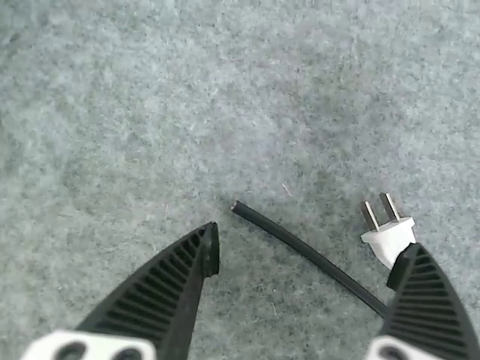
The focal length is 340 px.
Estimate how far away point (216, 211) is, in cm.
15.4
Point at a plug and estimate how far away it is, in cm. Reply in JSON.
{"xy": [388, 239], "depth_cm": 15.8}
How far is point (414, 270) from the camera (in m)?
0.103
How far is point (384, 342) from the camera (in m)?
0.073
